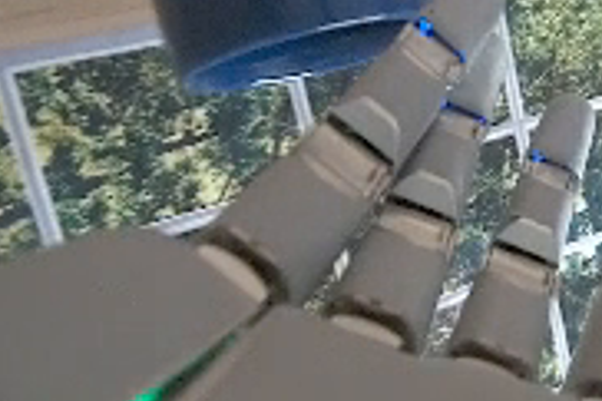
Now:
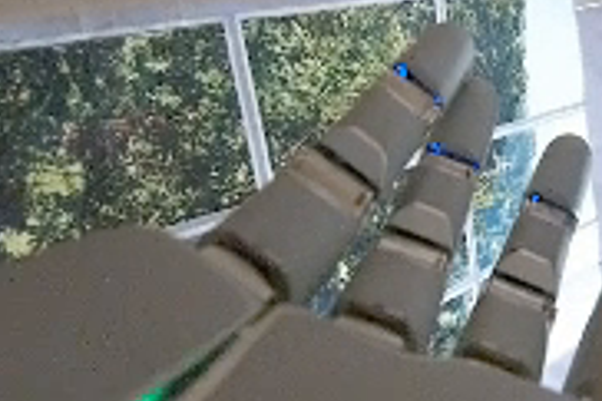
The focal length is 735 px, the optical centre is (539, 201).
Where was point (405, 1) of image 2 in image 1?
out of view
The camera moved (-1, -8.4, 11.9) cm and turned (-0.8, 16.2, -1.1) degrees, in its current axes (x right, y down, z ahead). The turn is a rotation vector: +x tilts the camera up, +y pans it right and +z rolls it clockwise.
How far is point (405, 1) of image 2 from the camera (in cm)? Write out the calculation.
Same point in image 1: out of view, so can't triangulate
Depth ≈ 64.9 cm
